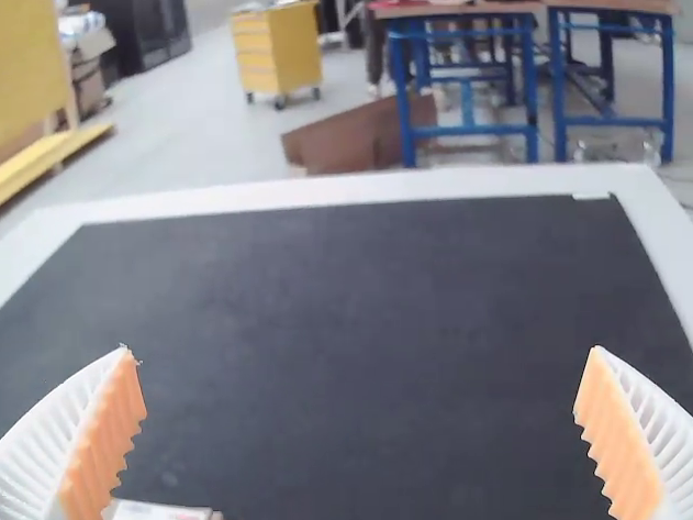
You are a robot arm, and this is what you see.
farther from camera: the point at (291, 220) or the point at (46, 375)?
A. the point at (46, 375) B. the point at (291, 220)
B.
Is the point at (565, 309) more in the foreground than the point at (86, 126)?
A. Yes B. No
A.
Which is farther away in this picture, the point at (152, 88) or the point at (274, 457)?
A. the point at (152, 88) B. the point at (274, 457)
A.
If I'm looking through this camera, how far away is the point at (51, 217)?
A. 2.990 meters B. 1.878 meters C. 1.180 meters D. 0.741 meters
C.
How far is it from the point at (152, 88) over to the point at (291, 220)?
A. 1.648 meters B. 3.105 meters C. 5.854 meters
C.
